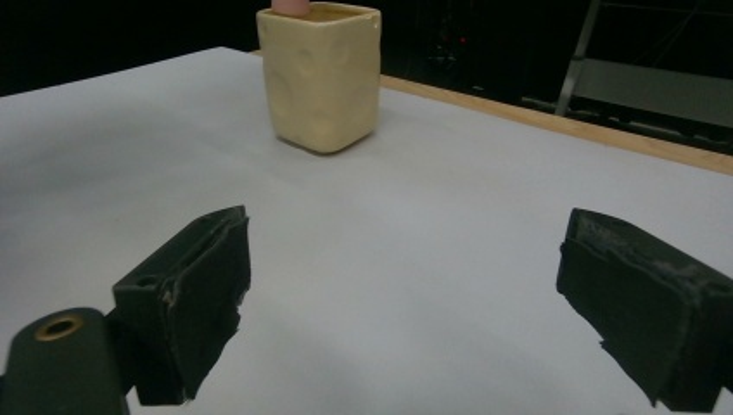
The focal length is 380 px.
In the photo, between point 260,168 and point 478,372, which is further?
point 260,168

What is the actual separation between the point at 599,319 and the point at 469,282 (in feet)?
0.47

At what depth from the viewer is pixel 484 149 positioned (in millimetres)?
349

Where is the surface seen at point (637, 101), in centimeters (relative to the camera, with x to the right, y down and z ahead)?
(103.3, -40.3, 142.1)

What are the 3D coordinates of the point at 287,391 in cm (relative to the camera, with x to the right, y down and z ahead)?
(-3.5, 8.2, 16.6)

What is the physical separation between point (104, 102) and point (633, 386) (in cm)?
54.4

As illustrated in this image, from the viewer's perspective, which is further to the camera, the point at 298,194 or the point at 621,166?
the point at 621,166

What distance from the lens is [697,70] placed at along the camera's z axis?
4.603 feet

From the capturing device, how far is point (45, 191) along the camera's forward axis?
291mm

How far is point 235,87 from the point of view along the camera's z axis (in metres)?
0.48

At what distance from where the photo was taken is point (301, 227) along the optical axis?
0.845 feet

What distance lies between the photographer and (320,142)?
324 mm

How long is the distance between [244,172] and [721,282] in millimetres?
303

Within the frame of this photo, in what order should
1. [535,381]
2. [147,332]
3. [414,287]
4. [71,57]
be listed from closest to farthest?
[147,332], [535,381], [414,287], [71,57]

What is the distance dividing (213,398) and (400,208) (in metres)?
0.17

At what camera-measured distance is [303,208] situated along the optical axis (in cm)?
27.4

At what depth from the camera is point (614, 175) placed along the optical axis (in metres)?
0.32
